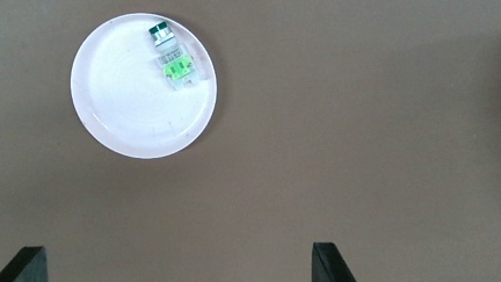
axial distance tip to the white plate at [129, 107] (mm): 418
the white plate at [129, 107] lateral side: left
